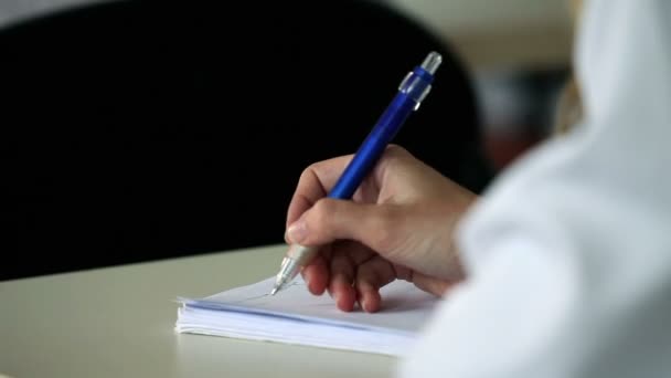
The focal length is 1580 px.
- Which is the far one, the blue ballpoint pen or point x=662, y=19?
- The blue ballpoint pen
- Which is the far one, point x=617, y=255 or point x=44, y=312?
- Point x=44, y=312
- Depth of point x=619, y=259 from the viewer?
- ~46.8 cm
